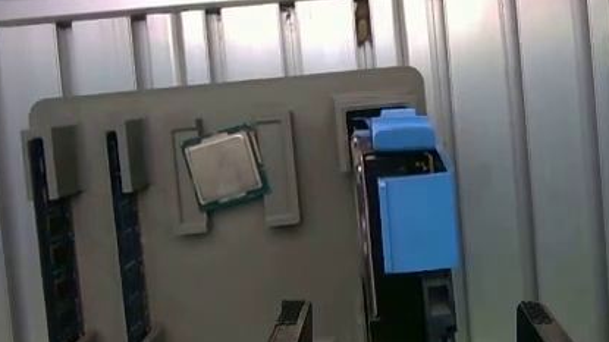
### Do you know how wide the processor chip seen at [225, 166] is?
Somewhere near 36mm.

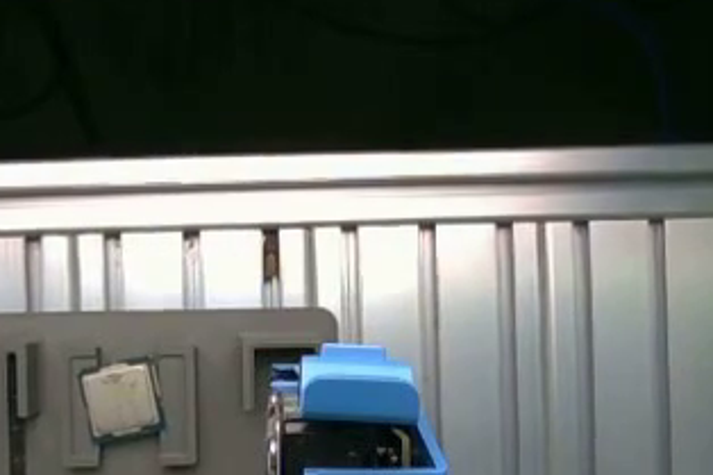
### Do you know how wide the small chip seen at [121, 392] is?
Somewhere near 34mm.

